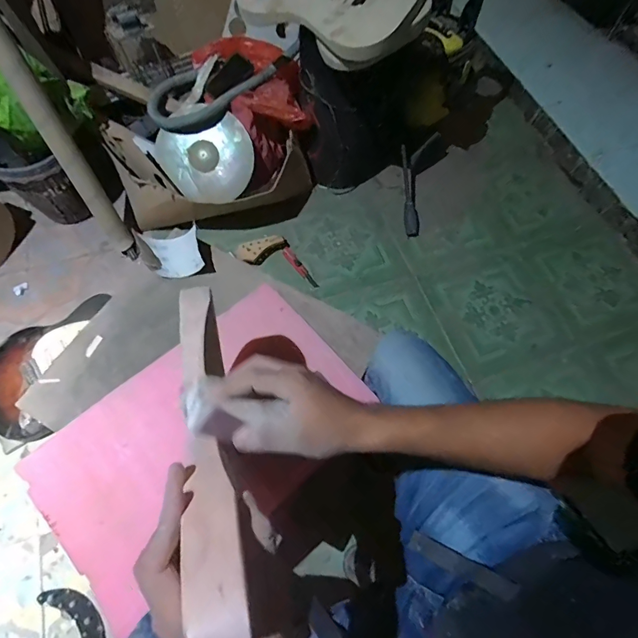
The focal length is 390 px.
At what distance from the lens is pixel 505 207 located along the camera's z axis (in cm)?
136.0

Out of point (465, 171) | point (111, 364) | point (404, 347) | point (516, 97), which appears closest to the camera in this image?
point (404, 347)

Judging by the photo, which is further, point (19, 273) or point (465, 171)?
point (465, 171)

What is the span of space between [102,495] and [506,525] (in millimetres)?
601

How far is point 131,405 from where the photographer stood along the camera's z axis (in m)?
0.664

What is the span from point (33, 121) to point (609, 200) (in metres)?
1.724

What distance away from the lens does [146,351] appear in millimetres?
719

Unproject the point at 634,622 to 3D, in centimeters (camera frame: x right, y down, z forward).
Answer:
(28.1, 27.1, 34.7)

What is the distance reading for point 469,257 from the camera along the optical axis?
4.477 ft

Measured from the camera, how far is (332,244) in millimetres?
1352

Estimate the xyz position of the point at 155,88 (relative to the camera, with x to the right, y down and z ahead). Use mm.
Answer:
(-509, -715, 1210)

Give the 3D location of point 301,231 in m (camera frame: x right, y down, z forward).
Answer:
(-0.061, -0.302, 1.343)

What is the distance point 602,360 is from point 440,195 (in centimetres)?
75.0

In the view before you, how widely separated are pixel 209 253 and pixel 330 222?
0.643 meters

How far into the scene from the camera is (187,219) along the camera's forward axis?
118.4cm

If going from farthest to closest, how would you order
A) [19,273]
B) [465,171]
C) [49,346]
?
[465,171]
[19,273]
[49,346]

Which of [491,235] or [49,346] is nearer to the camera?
[49,346]

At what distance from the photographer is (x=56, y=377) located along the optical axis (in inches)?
27.55

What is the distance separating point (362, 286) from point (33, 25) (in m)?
1.202

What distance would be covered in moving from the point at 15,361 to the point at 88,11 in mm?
1069

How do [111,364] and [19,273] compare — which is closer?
[111,364]

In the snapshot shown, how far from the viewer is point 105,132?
1.126 metres

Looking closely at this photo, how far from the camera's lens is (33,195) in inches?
45.09
